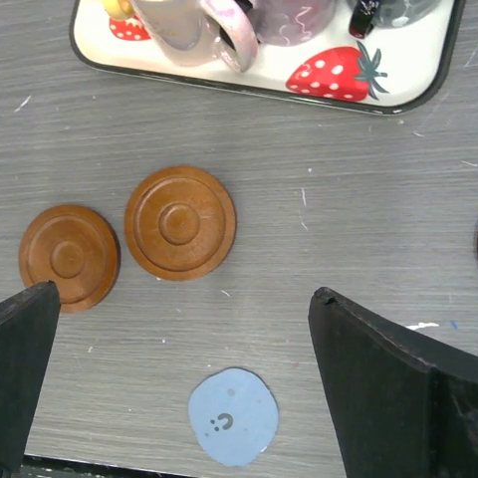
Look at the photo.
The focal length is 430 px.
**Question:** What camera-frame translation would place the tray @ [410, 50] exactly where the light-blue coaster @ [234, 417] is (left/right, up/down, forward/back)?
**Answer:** left: 15.1 cm, down: 33.0 cm, forward: 2.8 cm

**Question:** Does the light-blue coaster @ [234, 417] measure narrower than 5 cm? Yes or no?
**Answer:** no

